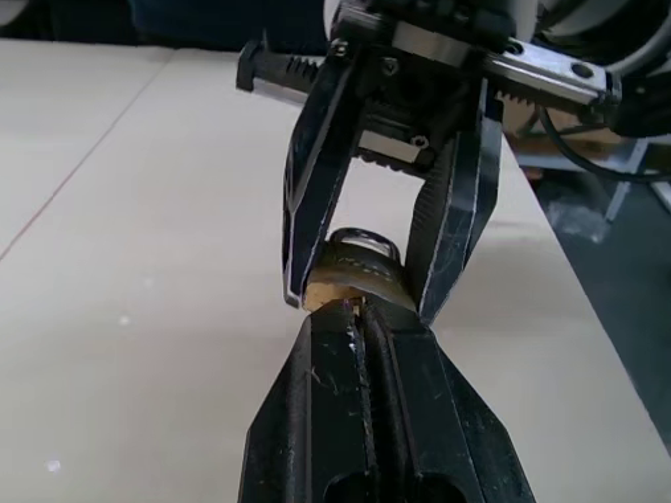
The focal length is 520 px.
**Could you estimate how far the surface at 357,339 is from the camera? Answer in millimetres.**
I'd say 80 mm.

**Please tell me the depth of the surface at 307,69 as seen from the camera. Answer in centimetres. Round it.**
Looks like 17 cm.

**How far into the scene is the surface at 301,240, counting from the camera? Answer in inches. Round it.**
5 in or so.

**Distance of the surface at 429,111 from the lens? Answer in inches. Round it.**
Maybe 6 in.

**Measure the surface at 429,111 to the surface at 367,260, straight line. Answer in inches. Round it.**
That's roughly 2 in.

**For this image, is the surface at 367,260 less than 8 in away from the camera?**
Yes.

